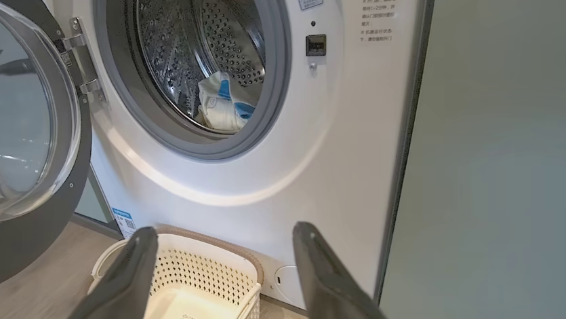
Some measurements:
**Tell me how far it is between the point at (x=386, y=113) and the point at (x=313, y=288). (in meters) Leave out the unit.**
0.318

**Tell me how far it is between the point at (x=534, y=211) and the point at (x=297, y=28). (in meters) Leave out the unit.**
0.307

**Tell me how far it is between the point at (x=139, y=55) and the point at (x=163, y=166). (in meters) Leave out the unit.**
0.199

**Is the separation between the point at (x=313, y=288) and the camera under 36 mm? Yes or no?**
No

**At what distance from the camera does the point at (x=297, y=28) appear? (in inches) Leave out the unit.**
15.1

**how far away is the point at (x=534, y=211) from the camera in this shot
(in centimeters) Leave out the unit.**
36.5

